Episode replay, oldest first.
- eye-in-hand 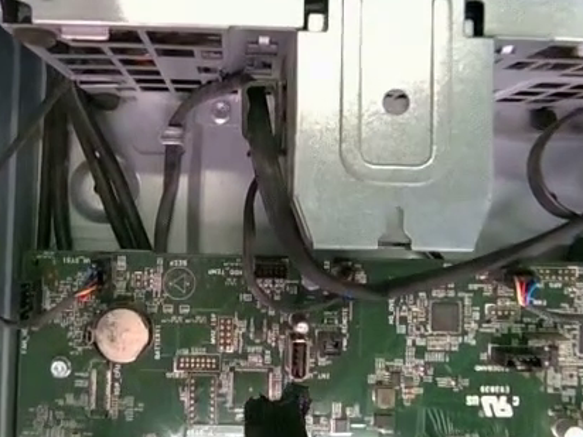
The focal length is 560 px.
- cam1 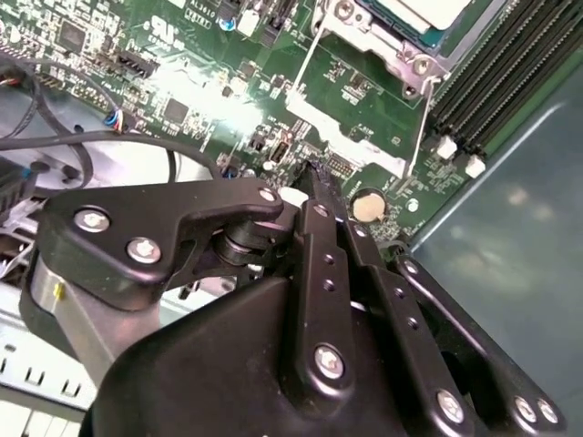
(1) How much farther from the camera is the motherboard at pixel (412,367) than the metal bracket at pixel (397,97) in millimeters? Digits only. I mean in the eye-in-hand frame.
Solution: 87
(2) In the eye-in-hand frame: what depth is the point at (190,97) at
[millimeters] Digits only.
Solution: 211
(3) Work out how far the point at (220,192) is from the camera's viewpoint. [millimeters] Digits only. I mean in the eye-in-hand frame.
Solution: 229
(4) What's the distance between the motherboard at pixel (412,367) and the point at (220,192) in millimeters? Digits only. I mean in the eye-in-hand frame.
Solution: 102
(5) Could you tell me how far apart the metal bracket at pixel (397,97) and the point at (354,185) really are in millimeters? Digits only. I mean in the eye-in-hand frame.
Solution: 24
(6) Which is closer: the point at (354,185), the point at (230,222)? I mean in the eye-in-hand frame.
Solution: point at (354,185)
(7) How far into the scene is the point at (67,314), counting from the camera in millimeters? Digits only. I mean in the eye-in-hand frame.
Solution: 210
